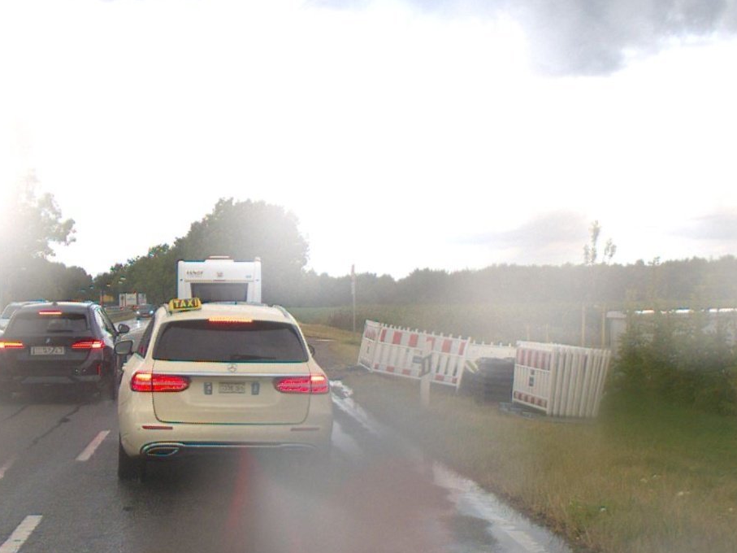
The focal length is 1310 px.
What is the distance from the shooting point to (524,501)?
1015 centimetres

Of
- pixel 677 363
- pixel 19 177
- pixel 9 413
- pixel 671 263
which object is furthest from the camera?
pixel 19 177

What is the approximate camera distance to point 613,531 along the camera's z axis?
8469 mm

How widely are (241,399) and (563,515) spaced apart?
105 inches

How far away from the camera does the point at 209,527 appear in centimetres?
972

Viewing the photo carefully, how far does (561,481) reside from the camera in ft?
34.0

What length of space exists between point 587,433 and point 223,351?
8167 mm

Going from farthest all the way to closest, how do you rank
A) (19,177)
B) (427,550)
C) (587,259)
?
(19,177) > (587,259) > (427,550)

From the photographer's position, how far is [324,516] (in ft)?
32.9

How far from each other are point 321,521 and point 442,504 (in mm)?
948

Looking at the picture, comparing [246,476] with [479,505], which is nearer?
[479,505]

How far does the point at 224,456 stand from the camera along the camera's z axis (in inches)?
403

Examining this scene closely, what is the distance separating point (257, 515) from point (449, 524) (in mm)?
1718

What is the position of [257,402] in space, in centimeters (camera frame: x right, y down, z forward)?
(-87, 96, 1036)

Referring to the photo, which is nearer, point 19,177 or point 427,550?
point 427,550

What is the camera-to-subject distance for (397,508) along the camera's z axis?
10.1 metres

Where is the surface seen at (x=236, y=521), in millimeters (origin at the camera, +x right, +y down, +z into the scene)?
(-984, 1750, 9744)

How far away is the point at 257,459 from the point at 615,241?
26.0 meters

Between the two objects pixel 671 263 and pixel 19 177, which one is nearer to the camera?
pixel 671 263

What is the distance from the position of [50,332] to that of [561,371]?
7.85 meters

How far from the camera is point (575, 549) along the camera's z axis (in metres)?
8.47

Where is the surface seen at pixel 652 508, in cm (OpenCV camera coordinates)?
(193, 152, 920)

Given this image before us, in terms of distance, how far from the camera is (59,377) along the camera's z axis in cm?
1862
